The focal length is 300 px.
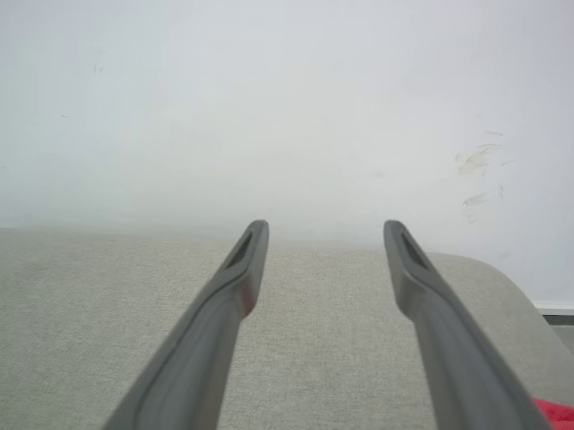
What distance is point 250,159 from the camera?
612 millimetres

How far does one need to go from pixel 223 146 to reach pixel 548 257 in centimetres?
78.7

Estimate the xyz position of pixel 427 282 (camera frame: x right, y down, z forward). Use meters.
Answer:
(0.038, 0.019, 0.076)

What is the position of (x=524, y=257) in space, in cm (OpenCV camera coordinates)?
(56.3, 10.3, 62.7)

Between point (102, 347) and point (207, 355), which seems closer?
point (207, 355)

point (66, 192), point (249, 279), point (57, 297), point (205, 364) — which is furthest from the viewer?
point (66, 192)

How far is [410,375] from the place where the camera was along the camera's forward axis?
0.277m

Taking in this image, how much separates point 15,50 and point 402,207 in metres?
0.820

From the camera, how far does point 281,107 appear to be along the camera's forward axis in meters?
0.553

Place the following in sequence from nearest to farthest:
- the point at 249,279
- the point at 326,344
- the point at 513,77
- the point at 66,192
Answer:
the point at 249,279, the point at 326,344, the point at 513,77, the point at 66,192

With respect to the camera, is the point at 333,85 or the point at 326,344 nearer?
the point at 326,344

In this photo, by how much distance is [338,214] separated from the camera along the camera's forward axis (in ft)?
2.105

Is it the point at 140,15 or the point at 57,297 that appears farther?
the point at 140,15

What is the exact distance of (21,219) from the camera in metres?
0.796

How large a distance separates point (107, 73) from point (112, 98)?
4.4cm

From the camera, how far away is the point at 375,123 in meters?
0.539

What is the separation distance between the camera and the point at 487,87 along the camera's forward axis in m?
0.478

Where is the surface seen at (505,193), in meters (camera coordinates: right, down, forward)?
(0.462, -0.045, 0.565)

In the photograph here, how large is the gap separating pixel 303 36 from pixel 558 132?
0.515m

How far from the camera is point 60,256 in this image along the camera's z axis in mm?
468

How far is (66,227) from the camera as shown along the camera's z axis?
779 mm

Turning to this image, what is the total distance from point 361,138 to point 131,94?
448 millimetres

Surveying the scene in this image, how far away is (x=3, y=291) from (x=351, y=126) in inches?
22.59
